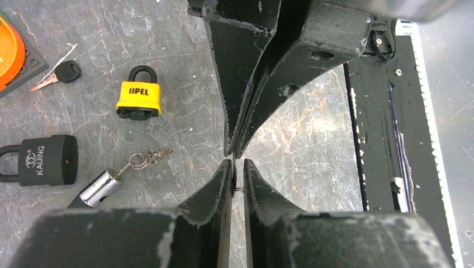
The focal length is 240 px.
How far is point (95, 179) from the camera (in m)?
0.269
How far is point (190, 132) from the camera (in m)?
0.312
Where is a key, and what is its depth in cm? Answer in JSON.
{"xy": [68, 72], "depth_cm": 30.0}
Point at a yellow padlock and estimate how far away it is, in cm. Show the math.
Pixel: (137, 106)
Edges: (120, 93), (160, 92)
Apparent size = √((160 - 120)² + (93 - 92)²) = 40 px
Actual size ≈ 4.5 cm
Depth = focal length × actual size / apparent size = 240 × 4.5 / 40 = 27.0 cm
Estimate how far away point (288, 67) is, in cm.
9.3
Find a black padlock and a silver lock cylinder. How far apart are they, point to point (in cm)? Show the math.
Black padlock: at (48, 157), depth ≈ 26.1 cm
Silver lock cylinder: at (105, 184), depth ≈ 26.7 cm
Difference across the image ≈ 6.7 cm
Depth difference = 26.7 - 26.1 = 0.6 cm
Distance = √(difference across the image² + depth difference²) = √(6.7² + 0.6²) = 6.7 cm
